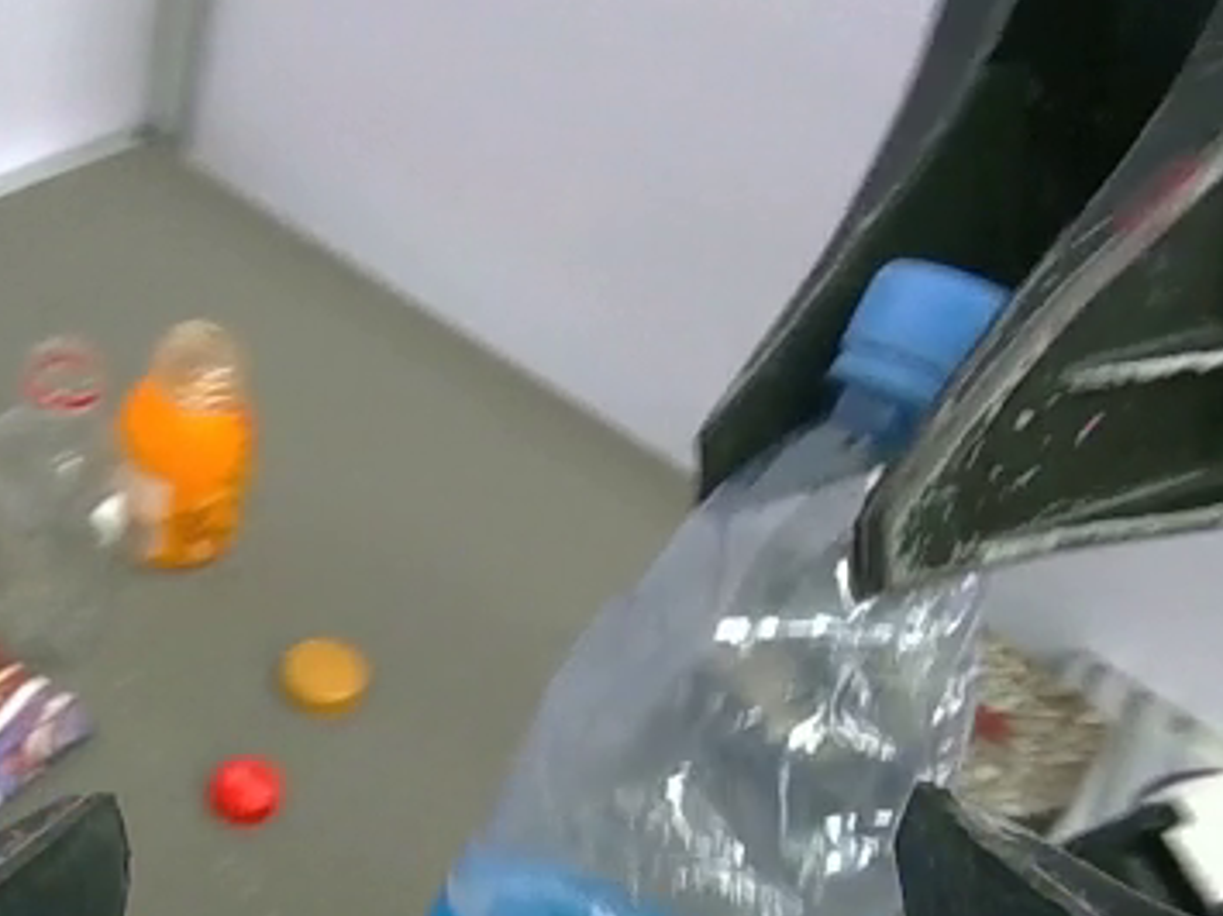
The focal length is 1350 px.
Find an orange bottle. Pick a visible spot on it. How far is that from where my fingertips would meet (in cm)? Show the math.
Where the fingertips would meet: pixel (505, 826), depth ≈ 14.9 cm
Orange bottle: pixel (184, 428), depth ≈ 61.5 cm
Forward = object depth − fingertip depth = 61.5 − 14.9 = 46.6 cm
Right of the fingertips ≈ -14.4 cm
Down from the fingertips ≈ -12.2 cm
Distance = √(forward² + right² + down²) = √(46.6² + (-14.4)² + (-12.2)²) = 50.3 cm
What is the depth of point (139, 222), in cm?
86.7
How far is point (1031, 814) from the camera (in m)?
0.71
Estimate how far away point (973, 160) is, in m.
0.21
